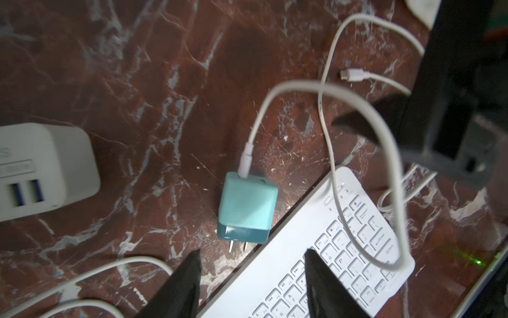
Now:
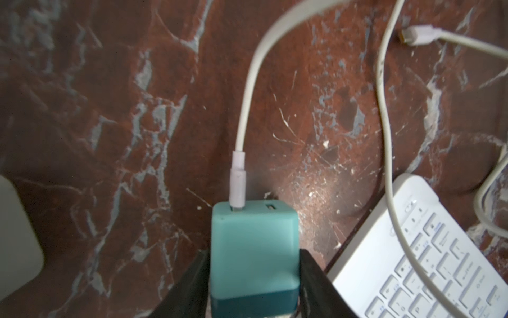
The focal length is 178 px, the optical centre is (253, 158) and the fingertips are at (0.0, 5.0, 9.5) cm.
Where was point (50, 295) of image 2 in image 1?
[101, 208]
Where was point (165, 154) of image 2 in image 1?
[180, 130]
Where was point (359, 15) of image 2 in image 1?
[315, 56]
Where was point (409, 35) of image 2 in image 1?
[346, 74]
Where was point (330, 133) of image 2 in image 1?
[289, 131]
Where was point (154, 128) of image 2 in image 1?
[175, 113]
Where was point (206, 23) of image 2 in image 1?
[214, 52]
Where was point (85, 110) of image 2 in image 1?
[135, 97]
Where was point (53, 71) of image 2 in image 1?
[120, 72]
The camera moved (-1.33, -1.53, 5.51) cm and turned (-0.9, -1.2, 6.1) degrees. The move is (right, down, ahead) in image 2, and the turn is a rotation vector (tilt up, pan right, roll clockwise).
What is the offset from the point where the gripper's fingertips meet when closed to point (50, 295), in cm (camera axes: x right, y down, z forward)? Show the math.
Match in image 1: (101, 208)
Lens distortion: small
With the camera's turn undone = (101, 208) rotated by (0.9, 1.2, -6.1) degrees = (114, 219)
Parallax in y = 219 - 295 = -76 px
Pixels from centre = 219 - 158 = 61 px
Depth = (focal length × move down - pixels from centre × move ahead) / parallax = (178 × (-1.53) - 61 × 5.51) / (-76) = (-272.34 - 336.11) / (-76) = -608.45 / (-76) = 8.0 cm
Right of the camera ≈ -9.1 cm
Down from the camera ≈ 5.8 cm
Offset = (right, down, depth) - fingertips = (-9.1, 5.8, 8.0) - (0.0, 5.0, 9.5) = (-9.1, 0.8, -1.5) cm
Between the fingers? no
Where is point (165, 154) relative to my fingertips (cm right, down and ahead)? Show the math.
Match in image 1: (180, 130)
Lens distortion: small, but non-square pixels can throw off triangulation
Depth ≈ 9.2 cm
Right of the camera = (x - centre x) × depth / focal length = (165 - 253) × 9.2 / 178 = -4.5 cm
Down from the camera = (y - centre y) × depth / focal length = (154 - 158) × 9.2 / 178 = -0.2 cm
Offset = (right, down, depth) - fingertips = (-4.5, -0.2, 9.2) - (0.0, 5.0, 9.5) = (-4.5, -5.2, -0.3) cm
Between the fingers? no
